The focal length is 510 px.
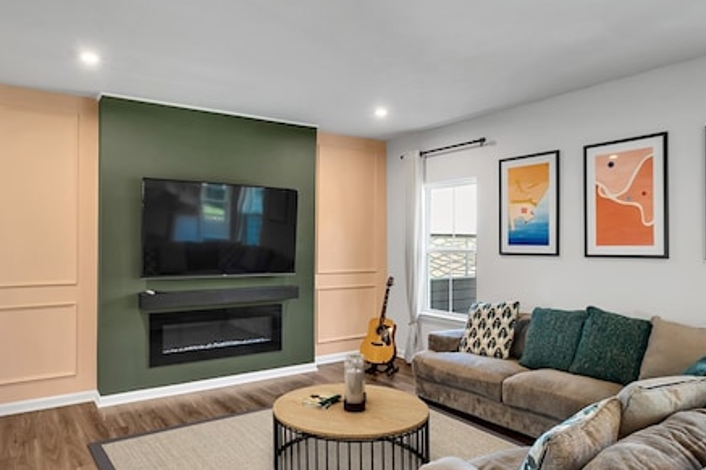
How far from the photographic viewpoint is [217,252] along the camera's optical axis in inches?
185

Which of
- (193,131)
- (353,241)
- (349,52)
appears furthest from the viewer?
(353,241)

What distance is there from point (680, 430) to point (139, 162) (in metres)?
4.23

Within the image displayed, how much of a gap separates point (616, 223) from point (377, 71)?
82.9 inches

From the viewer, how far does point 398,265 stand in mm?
5968

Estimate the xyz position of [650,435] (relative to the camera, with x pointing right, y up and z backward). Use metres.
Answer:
(0.89, -0.60, -1.53)

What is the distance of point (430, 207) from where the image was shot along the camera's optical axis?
569 centimetres

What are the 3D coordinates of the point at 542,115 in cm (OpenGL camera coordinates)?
(161, 102, -442)

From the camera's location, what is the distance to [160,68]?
11.9 ft

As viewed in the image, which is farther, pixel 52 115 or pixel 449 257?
pixel 449 257

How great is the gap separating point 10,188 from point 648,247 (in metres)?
4.82

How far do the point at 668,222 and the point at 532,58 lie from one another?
1.47 metres

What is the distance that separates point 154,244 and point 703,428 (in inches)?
156

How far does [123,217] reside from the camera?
4.36 m

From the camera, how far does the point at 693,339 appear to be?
3.09 meters

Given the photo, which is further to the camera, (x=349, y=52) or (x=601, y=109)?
(x=601, y=109)

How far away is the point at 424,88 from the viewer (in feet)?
13.4

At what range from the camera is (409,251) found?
18.5ft

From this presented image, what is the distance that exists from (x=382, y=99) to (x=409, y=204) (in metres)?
1.55

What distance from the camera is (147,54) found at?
334cm

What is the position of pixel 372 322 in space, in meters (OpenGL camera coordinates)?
(0.20, -0.92, -5.38)

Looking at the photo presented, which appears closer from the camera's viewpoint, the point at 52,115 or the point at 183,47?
the point at 183,47

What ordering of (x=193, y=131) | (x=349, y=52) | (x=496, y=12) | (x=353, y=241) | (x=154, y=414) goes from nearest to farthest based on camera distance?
1. (x=496, y=12)
2. (x=349, y=52)
3. (x=154, y=414)
4. (x=193, y=131)
5. (x=353, y=241)
